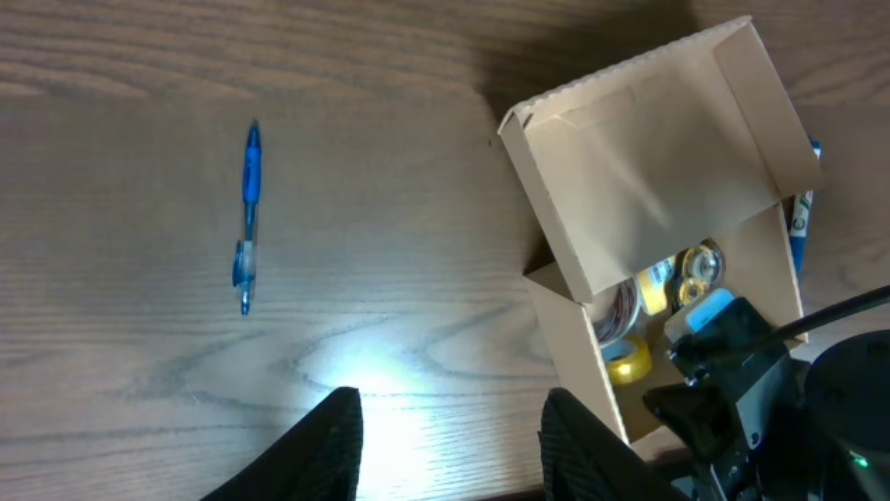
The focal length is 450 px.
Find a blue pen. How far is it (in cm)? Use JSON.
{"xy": [245, 248], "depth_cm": 34.6}
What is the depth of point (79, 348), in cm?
33.0
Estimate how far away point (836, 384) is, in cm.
18.6
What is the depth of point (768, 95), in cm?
33.3
